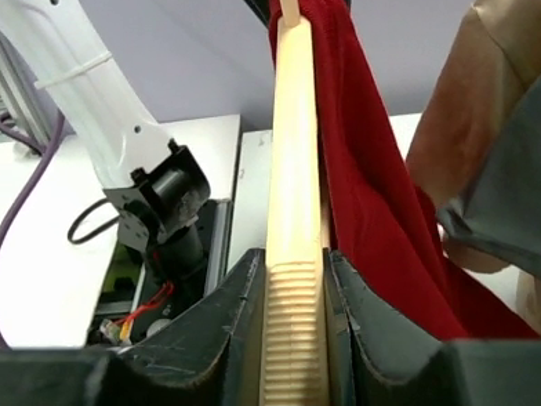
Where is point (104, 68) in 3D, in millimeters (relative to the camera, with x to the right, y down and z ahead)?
(-139, -113, 457)

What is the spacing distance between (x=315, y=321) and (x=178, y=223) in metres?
0.413

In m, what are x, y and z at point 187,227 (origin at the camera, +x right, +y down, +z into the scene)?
(-0.082, 0.024, 0.544)

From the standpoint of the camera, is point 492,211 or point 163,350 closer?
point 163,350

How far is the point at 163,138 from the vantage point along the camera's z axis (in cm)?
50.2

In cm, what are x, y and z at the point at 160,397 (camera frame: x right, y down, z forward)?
(-0.9, 1.6, 4.5)

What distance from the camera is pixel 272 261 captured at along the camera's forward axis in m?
0.124

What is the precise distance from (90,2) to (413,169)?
0.507 meters

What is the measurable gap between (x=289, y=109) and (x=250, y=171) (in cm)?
57.0

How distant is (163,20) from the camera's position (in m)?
0.711

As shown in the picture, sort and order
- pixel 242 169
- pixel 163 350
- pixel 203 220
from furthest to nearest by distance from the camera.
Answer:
pixel 242 169 > pixel 203 220 > pixel 163 350

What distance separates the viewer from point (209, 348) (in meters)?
0.080

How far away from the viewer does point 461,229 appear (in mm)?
328

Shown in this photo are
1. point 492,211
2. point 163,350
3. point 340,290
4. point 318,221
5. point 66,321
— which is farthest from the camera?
point 66,321

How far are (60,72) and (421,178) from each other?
0.298 meters

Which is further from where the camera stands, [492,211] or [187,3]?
[187,3]

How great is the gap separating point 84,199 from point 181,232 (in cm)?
24.0

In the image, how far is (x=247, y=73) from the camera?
761mm

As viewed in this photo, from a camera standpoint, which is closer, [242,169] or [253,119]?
[242,169]

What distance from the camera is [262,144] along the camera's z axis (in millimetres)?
757

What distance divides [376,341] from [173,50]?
712 millimetres

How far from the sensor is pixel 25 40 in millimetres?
427

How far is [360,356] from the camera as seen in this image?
0.073 m
